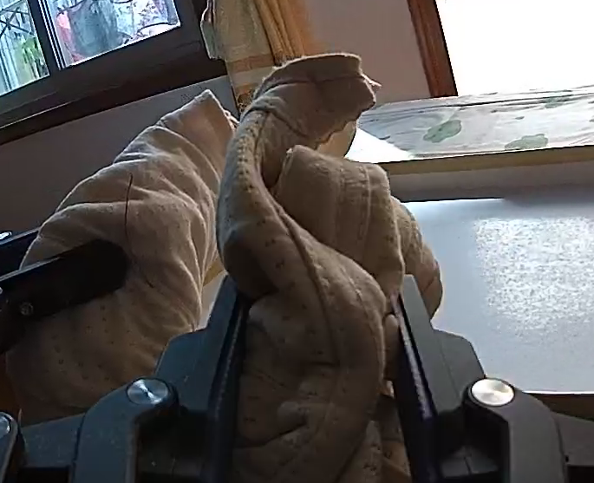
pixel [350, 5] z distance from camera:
47 inches.
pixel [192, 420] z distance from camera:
3 inches.
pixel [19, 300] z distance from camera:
5 inches.
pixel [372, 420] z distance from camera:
3 inches.
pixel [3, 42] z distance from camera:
60 inches.
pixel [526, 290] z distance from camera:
10 inches.
